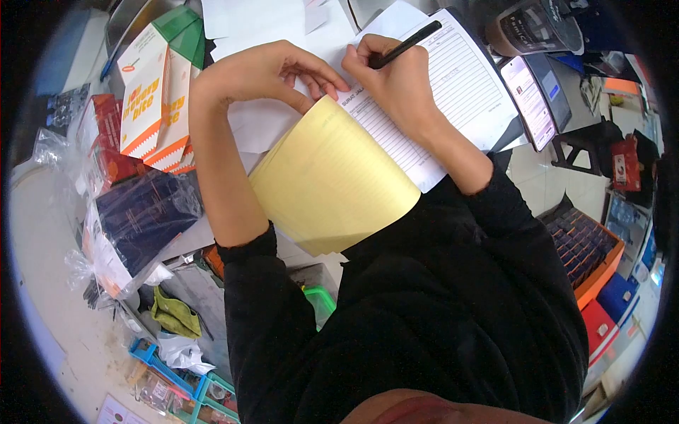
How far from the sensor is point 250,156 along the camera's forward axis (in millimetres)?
268

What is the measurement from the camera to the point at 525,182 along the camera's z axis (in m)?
0.991

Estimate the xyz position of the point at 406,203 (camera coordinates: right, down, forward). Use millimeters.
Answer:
(73, -7, 242)

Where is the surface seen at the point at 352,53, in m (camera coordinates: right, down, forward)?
(0.010, -0.159, 0.179)

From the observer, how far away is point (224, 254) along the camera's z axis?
26.0 cm

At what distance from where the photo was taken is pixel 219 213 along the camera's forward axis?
0.697ft

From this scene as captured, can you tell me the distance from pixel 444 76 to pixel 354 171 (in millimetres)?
161

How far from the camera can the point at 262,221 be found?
0.275 meters

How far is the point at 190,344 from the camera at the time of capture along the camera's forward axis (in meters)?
0.522

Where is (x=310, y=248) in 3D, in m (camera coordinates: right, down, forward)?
(-0.049, 0.059, 0.328)

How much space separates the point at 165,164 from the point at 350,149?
0.232 m

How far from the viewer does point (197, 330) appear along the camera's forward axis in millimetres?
476

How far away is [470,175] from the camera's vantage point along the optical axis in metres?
0.208

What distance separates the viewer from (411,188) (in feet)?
0.791
